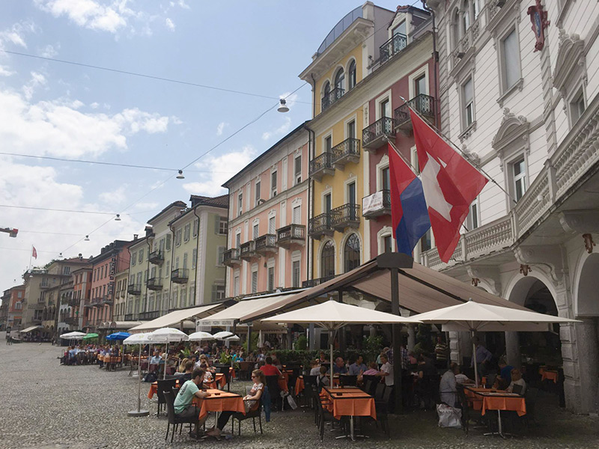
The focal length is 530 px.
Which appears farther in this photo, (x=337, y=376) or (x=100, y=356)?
(x=100, y=356)

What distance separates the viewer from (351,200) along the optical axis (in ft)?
90.5

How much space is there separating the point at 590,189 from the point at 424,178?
4450mm

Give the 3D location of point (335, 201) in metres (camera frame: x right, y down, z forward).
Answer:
(1.93, -1.24, 28.73)

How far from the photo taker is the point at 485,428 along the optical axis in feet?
33.1

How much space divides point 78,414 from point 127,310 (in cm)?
5749

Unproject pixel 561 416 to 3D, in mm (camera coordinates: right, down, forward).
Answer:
(5823, 4261, 11742)

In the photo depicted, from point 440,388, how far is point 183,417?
5083 mm

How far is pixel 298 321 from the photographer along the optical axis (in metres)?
9.97

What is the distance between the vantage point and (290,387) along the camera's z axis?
1452 cm

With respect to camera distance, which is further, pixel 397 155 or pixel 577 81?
pixel 397 155

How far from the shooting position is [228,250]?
132ft

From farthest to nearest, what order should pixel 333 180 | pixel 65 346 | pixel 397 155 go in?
1. pixel 65 346
2. pixel 333 180
3. pixel 397 155

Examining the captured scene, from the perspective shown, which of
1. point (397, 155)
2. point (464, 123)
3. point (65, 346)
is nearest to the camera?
point (397, 155)

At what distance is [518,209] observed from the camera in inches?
515

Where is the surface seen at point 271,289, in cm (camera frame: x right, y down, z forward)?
(-183, 426, 3444)

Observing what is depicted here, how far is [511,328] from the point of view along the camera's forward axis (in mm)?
11656

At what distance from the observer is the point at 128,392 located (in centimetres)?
1731

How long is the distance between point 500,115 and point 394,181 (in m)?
4.87

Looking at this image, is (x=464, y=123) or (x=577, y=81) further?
(x=464, y=123)

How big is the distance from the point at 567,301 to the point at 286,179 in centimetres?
2329

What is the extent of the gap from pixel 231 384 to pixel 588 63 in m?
15.4

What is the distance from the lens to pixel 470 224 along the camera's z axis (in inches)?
733
